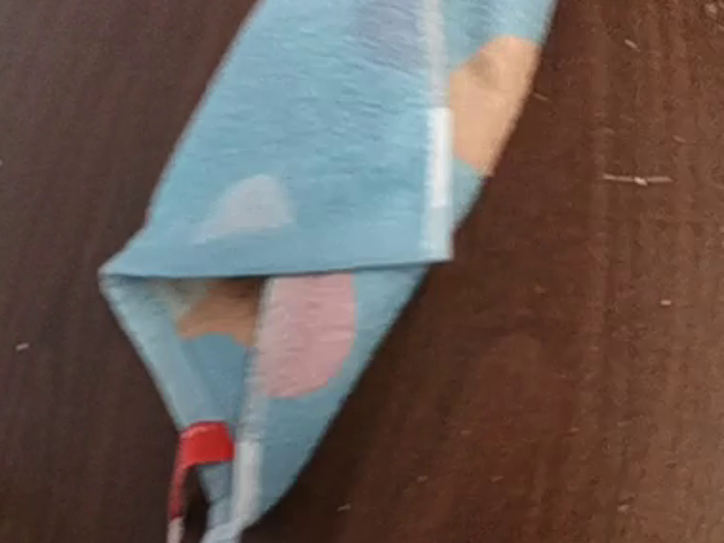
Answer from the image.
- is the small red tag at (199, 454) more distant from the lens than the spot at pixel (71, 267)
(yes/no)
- no
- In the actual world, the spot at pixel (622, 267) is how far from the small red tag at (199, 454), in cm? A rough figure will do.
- 14 cm
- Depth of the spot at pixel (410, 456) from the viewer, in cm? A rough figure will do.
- 18 cm
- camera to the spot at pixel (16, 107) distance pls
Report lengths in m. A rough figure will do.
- 0.33 m
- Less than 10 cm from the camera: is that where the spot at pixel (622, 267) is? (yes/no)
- no
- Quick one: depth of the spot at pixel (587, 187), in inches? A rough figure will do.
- 7 in
